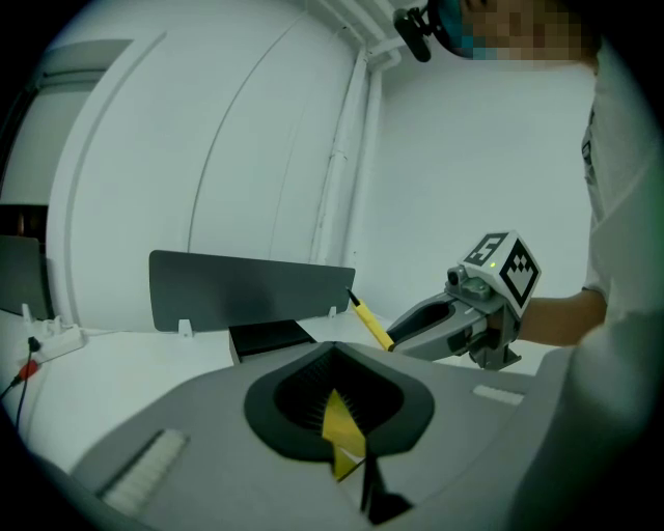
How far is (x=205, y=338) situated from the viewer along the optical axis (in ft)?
1.214

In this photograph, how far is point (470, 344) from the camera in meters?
0.124

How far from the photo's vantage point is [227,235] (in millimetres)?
496

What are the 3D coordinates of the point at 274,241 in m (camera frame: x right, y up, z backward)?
(-0.238, 0.099, -0.621)

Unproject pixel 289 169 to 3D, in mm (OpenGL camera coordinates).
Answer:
(-180, 409, -597)

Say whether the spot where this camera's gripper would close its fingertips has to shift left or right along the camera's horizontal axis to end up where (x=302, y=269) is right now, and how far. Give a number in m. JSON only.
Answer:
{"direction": "left", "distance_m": 0.120}

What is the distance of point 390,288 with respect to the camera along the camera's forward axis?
0.892 meters

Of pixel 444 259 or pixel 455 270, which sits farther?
pixel 444 259

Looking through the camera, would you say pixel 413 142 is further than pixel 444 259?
Yes

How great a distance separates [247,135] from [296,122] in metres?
0.244

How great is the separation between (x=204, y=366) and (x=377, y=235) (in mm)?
1011

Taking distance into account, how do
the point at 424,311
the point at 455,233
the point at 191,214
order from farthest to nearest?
the point at 455,233, the point at 191,214, the point at 424,311

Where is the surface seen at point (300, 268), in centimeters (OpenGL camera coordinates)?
(-11.9, -1.1, -57.7)

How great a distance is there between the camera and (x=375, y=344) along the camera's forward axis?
567 mm

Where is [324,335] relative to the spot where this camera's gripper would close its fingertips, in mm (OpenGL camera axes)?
(-38, -217, -460)

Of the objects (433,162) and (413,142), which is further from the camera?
(413,142)

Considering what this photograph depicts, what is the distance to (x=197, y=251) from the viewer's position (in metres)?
0.436

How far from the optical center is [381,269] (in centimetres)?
94.0

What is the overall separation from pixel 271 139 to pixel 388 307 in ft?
3.396

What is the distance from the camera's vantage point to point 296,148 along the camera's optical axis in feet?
1.935

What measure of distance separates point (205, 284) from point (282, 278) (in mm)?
247

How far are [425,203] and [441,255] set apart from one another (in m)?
0.305

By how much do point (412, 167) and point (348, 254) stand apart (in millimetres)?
692

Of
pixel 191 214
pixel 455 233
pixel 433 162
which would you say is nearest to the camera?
pixel 191 214

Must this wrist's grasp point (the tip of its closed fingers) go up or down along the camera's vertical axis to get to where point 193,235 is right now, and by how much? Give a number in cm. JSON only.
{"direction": "up", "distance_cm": 15.1}

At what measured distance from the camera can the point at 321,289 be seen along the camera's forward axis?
2.208ft

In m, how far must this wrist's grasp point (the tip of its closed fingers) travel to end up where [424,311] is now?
0.147
